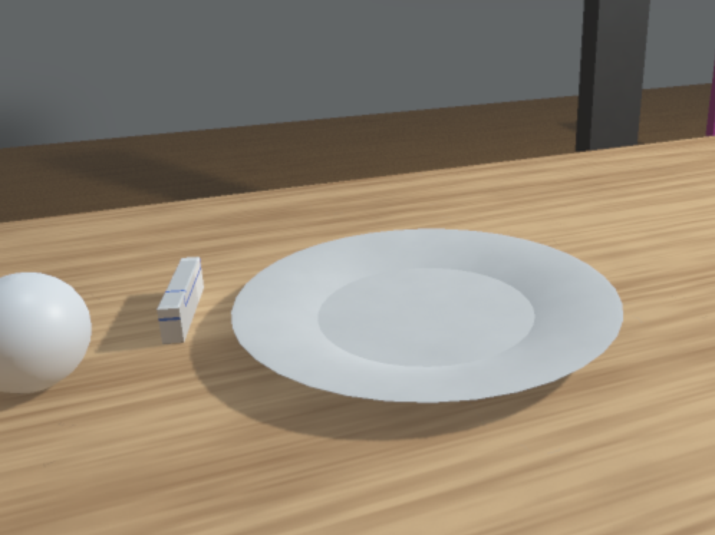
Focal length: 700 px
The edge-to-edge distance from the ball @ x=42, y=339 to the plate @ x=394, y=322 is 6.7 cm.
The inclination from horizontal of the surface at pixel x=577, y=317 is 10 deg.
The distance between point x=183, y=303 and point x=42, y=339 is 8.0 cm.
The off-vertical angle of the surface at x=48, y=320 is 28 deg.
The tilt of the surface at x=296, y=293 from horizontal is 15 deg.
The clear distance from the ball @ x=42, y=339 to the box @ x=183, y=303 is 3.3 cm.
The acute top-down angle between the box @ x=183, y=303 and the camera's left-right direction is 87 deg.
